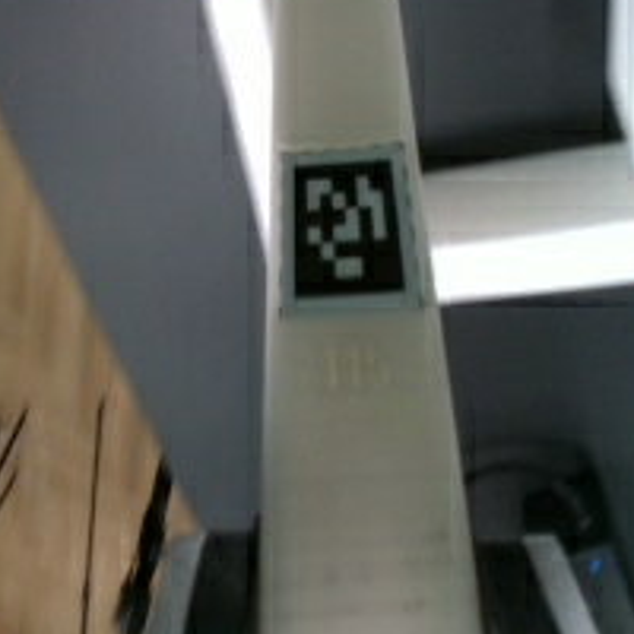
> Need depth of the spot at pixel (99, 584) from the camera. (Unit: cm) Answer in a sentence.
In this image, the depth of the spot at pixel (99, 584) is roughly 224.6cm.
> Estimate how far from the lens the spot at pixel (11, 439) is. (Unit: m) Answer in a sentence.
Looking through the camera, the spot at pixel (11, 439) is about 1.890m away.
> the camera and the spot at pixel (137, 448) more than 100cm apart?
yep
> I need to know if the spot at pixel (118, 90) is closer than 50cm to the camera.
yep
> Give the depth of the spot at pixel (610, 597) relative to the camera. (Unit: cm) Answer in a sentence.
The depth of the spot at pixel (610, 597) is 33.1cm.
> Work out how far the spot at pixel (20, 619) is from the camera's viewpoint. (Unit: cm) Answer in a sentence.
From the lens, the spot at pixel (20, 619) is about 252.9cm away.
